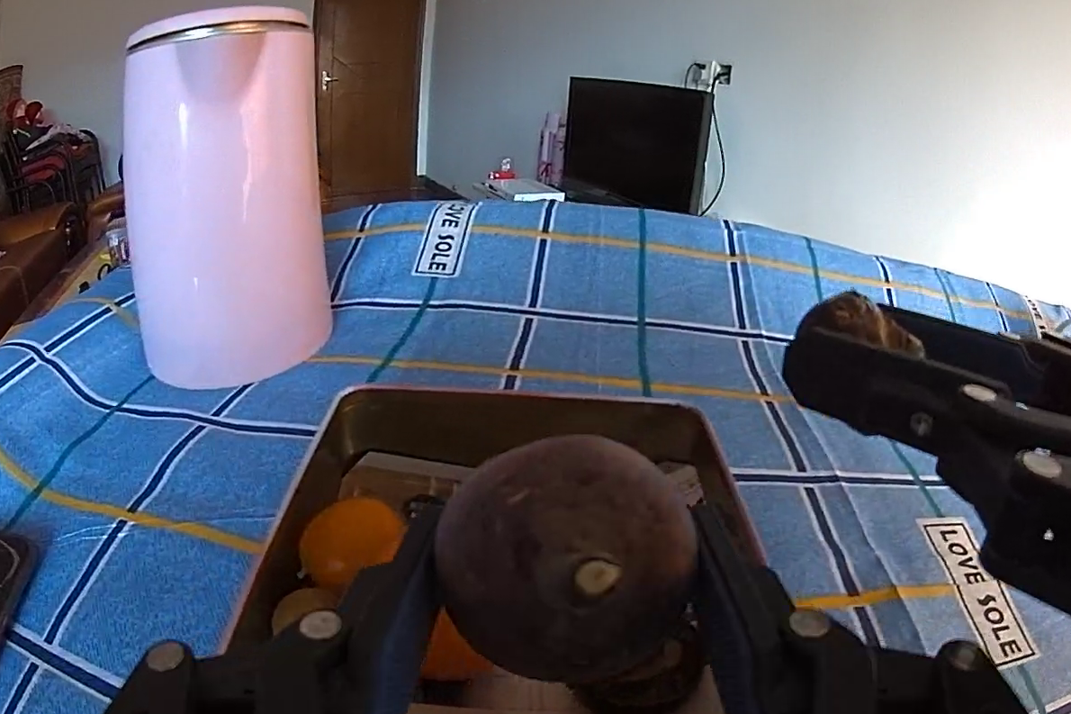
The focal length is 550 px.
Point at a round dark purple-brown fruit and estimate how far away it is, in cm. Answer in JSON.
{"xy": [553, 546], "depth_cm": 8.4}
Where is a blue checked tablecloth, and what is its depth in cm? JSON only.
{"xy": [626, 302], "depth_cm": 40.0}
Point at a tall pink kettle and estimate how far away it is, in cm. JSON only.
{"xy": [224, 194], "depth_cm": 24.0}
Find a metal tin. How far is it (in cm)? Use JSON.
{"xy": [490, 414], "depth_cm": 22.3}
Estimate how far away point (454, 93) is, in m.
3.46
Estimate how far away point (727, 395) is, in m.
0.32
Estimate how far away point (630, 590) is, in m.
0.09
